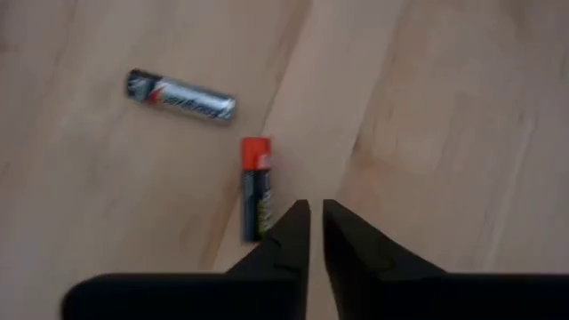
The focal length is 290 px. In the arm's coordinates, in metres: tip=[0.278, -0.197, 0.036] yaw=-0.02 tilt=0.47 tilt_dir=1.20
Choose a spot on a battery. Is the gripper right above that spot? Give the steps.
Battery: pixel (184, 98)
Spot straight below the gripper: (294, 207)
Error right in the image ≈ -0.052 m
Error up in the image ≈ 0.051 m
Image right, in the arm's axes = (cos(yaw), sin(yaw)) = (cos(-0.02), sin(-0.02)) = (1.000, -0.020)
Image up, in the arm's axes = (-sin(yaw), cos(yaw)) = (0.020, 1.000)
Move = error right × image right + error up × image up = -0.052 × (1.000, -0.020) + 0.051 × (0.020, 1.000) = (-0.051, 0.052) m
Target = tip + move = (0.278, -0.197) + (-0.051, 0.052) = (0.227, -0.145) m
Length of the move = √((-0.051)² + 0.052²) = 0.073 m
Lined up (within 0.02 m)? 0.073 ≥ 0.02, so no
